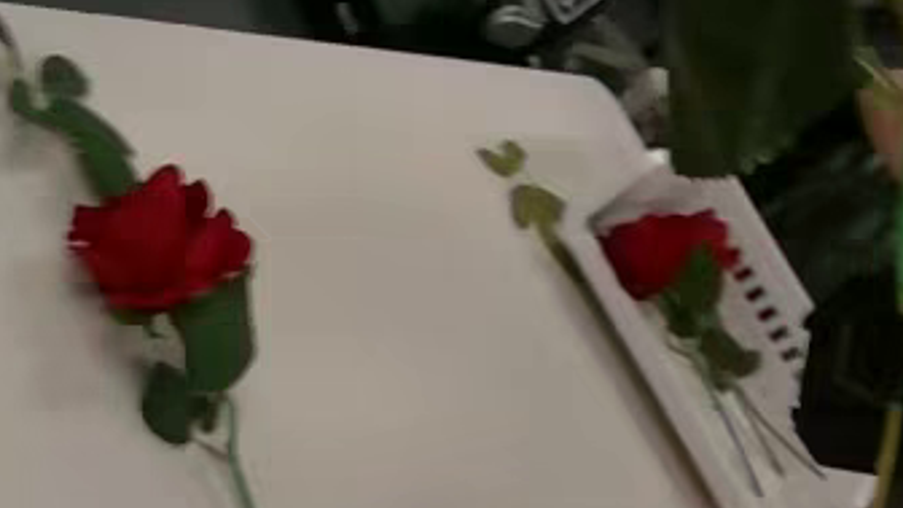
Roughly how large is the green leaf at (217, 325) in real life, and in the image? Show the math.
Physical size ≈ 4.6 cm
Edges: (208, 293), (233, 380)
Size in the image = sqrt((233 - 208)^2 + (380 - 293)^2) = 91 px
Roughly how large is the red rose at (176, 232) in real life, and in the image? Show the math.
Physical size ≈ 7.5 cm
Edges: (91, 273), (227, 209)
Size in the image = sqrt((227 - 91)^2 + (273 - 209)^2) = 150 px
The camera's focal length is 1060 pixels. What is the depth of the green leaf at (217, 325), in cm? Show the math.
Depth = focal length * physical size / size in the image = 1060 * 4.6 / 91 = 53.6 cm
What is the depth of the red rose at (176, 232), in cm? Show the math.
Depth = focal length * physical size / size in the image = 1060 * 7.5 / 150 = 53.0 cm
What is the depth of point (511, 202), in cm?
97.4
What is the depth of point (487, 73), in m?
1.083
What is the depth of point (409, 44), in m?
2.397
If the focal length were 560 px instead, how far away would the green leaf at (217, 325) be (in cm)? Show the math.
Depth = focal length * physical size / size in the image = 560 * 4.6 / 91 = 28.3 cm
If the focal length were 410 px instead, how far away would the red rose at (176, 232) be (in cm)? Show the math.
Depth = focal length * physical size / size in the image = 410 * 7.5 / 150 = 20.5 cm
